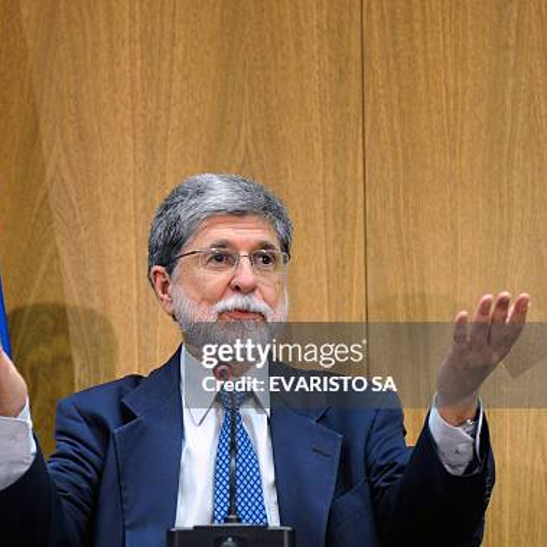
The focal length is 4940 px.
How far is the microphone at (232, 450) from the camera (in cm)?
591.9
